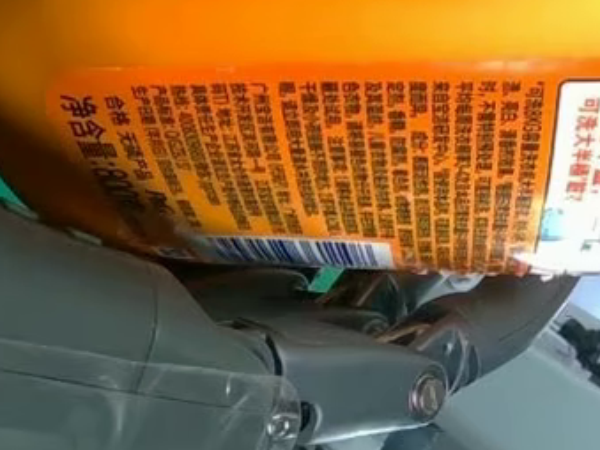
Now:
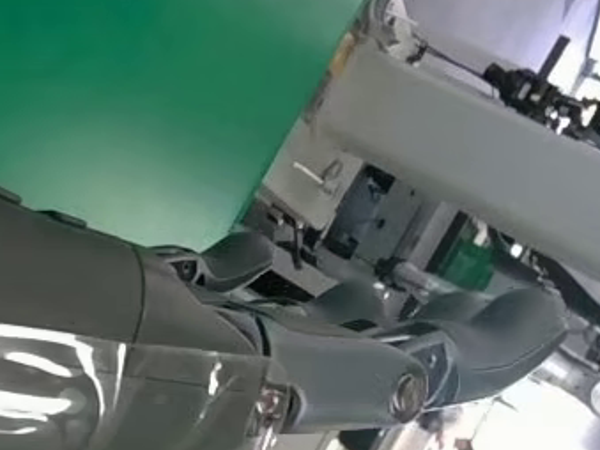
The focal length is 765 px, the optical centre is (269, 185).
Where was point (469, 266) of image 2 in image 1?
out of view
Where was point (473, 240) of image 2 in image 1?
out of view
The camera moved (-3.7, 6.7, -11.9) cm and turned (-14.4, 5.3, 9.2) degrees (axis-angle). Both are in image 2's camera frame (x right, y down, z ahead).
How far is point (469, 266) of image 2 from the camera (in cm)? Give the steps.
In image 1: out of view, so can't triangulate
Estimated depth ≈ 261.4 cm
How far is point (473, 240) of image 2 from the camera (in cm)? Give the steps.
In image 1: out of view, so can't triangulate
Estimated depth ≈ 263.3 cm
